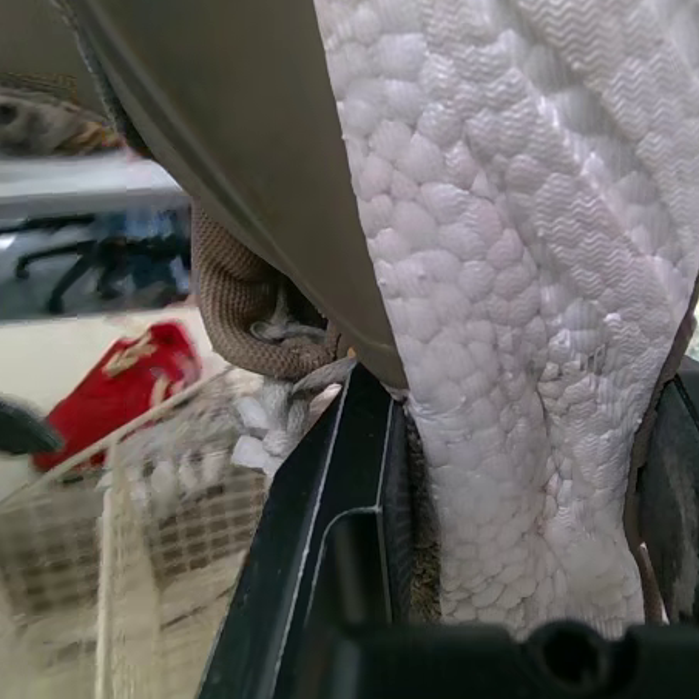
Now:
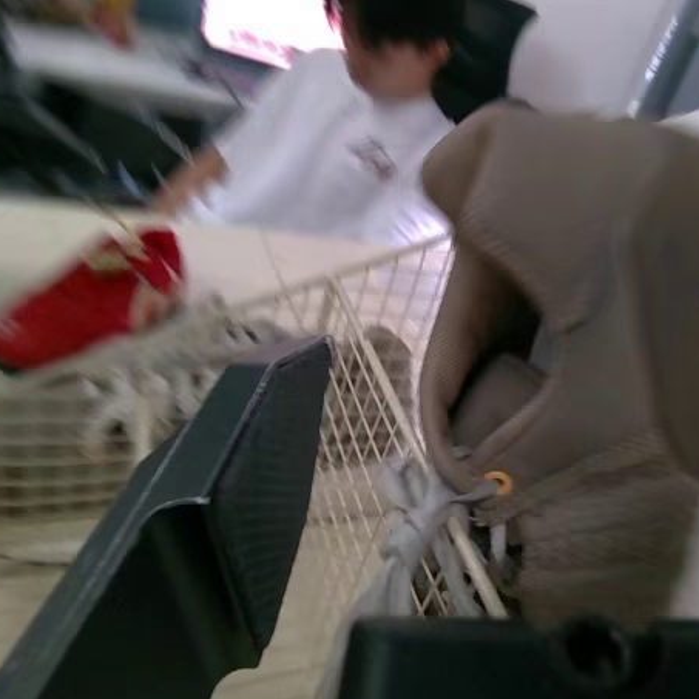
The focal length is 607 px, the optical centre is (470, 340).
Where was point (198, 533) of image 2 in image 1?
on the gripper
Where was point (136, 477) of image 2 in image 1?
on the gripper
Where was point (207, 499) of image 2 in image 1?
on the gripper
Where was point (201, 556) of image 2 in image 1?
on the gripper
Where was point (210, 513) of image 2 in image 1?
on the gripper
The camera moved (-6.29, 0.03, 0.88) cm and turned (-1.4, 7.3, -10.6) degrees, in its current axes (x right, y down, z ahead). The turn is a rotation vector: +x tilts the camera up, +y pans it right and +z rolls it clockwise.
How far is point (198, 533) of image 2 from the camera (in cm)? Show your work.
Same point in image 1: it moves with the camera, so can't triangulate
Depth ≈ 6.2 cm
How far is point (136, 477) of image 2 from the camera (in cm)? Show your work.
Same point in image 1: it moves with the camera, so can't triangulate
Depth ≈ 6.3 cm
